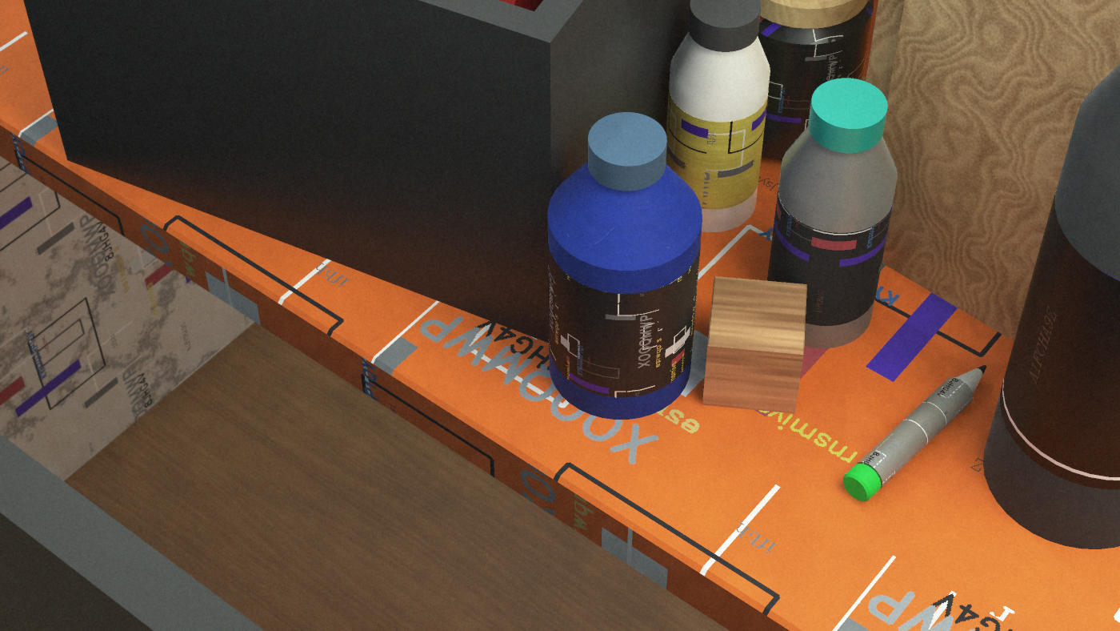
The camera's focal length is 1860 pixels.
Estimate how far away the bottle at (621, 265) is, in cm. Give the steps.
Real span: about 6.0 cm
Opposite edges: (548, 265), (698, 265)
Span in the image = 698 - 548 = 150 px
Distance from the camera = focal length * real span / span in the image = 1860 * 6.0 / 150 = 74.4 cm
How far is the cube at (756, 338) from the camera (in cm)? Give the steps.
Real span: about 5.4 cm
Opposite edges: (750, 408), (762, 280)
Span in the image = sqrt((762 - 750)^2 + (408 - 280)^2) = 129 px
Distance from the camera = focal length * real span / span in the image = 1860 * 5.4 / 129 = 77.9 cm
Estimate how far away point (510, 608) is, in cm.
171.1
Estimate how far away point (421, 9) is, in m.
0.703
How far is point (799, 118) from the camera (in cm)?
86.0
